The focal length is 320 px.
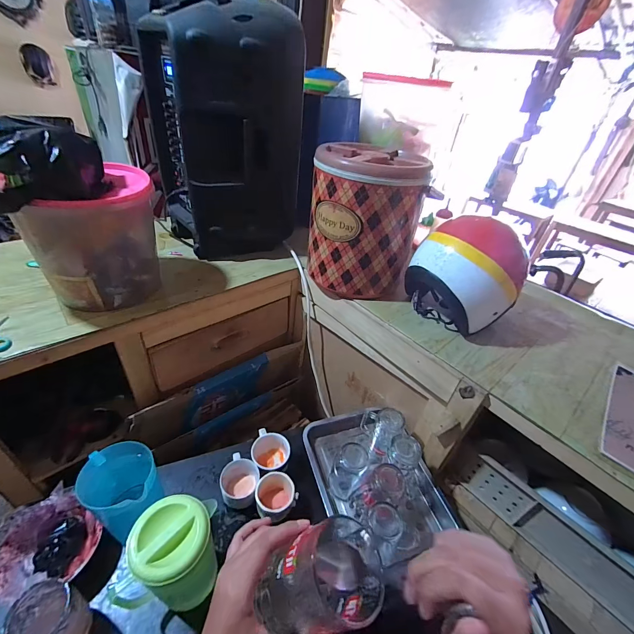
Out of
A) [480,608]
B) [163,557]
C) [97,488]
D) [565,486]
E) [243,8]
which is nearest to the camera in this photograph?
[480,608]

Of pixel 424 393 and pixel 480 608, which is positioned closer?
pixel 480 608

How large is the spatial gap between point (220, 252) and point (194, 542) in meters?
0.72

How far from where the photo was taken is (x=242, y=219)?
0.93 meters

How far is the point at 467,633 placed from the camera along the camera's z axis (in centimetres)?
18.3

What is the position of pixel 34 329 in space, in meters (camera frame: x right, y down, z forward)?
(-0.551, 0.023, 0.614)

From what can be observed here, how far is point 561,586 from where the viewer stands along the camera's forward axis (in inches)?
25.91

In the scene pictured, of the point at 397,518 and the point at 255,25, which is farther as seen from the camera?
the point at 255,25

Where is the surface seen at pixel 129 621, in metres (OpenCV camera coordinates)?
(-0.314, 0.510, 0.527)

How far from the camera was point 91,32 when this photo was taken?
1.09m

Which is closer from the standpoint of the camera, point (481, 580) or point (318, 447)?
point (481, 580)

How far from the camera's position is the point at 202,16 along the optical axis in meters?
0.63

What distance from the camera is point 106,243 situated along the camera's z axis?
64.3cm

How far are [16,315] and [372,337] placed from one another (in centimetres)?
77.2

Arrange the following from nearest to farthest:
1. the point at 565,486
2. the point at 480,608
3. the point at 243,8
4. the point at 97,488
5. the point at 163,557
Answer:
1. the point at 480,608
2. the point at 163,557
3. the point at 97,488
4. the point at 243,8
5. the point at 565,486

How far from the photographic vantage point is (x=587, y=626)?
630 millimetres

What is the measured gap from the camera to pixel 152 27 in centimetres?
69.2

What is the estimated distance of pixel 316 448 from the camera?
80.0 cm

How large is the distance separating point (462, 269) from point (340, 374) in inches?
19.55

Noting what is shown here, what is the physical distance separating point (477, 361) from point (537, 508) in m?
0.34

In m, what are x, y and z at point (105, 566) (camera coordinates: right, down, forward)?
(-0.382, 0.451, 0.569)

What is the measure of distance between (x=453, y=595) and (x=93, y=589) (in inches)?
25.78

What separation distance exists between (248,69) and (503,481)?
107.5cm
